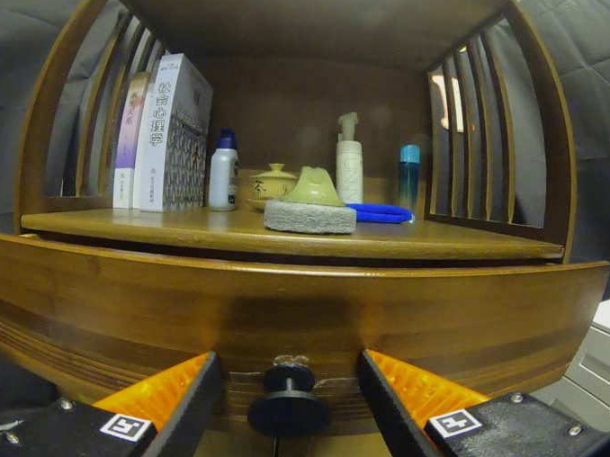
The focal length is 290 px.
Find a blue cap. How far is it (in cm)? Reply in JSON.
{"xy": [411, 154], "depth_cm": 44.0}
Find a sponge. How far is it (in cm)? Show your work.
Location: (291, 217)
Endpoints: (265, 213), (355, 223)
Span in pixels = √((355 − 265)² + (223 − 213)²) = 91 px
Actual span ≈ 6.9 cm
Distance from the camera = focal length × actual span ÷ span in pixels = 290 × 6.9 ÷ 91 = 22.0 cm
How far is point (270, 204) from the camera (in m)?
0.222
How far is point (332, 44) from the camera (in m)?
0.442
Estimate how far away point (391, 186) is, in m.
0.543
